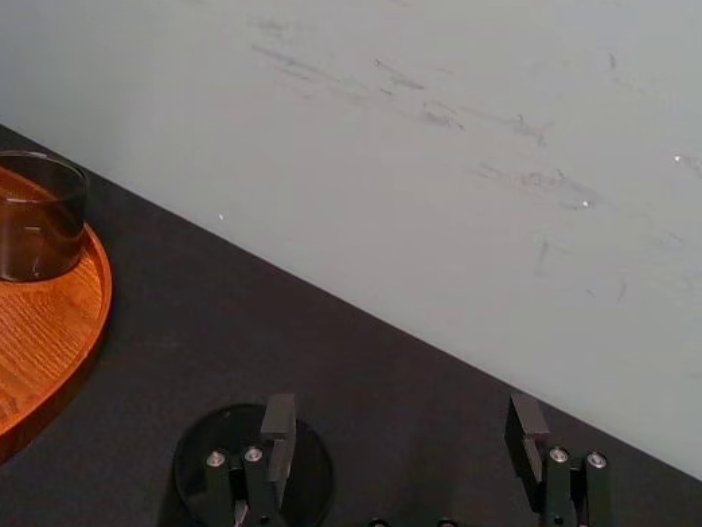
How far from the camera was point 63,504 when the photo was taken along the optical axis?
23.9 cm

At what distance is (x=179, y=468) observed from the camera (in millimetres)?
208

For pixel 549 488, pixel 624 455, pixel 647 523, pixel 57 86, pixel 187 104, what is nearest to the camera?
pixel 549 488

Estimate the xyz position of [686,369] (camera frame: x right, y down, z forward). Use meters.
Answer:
(0.250, 0.079, 0.379)

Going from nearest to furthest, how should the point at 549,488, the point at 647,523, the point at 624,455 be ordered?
the point at 549,488, the point at 647,523, the point at 624,455

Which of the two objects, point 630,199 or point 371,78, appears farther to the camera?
point 371,78

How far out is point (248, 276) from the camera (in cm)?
43.7

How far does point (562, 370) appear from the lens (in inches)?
16.35

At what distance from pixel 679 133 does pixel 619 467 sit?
0.785 feet

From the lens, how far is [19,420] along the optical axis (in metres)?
0.245

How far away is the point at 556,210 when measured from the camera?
37.2 cm

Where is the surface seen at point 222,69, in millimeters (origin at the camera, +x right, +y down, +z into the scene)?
(-103, -157, 428)

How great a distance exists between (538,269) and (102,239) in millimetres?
333

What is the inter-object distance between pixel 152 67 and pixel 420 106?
9.17 inches

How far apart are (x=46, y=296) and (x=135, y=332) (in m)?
0.058

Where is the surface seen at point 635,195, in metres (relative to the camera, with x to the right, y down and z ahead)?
(0.195, -0.047, 0.348)

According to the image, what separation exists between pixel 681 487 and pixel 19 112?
0.654 m

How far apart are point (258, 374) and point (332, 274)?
0.137 metres

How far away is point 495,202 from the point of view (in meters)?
0.388

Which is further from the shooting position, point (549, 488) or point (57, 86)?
point (57, 86)

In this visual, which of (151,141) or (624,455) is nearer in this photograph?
(624,455)

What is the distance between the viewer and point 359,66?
15.27 inches

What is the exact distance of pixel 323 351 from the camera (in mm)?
387
